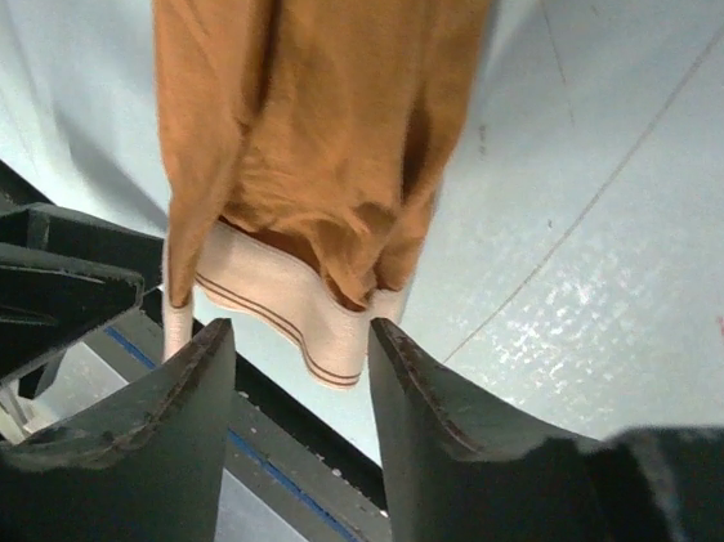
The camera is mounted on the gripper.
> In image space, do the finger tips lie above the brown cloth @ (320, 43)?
No.
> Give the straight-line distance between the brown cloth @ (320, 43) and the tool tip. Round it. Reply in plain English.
Distance is 7 cm.
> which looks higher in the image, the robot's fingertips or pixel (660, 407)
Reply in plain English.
The robot's fingertips are higher in the image.
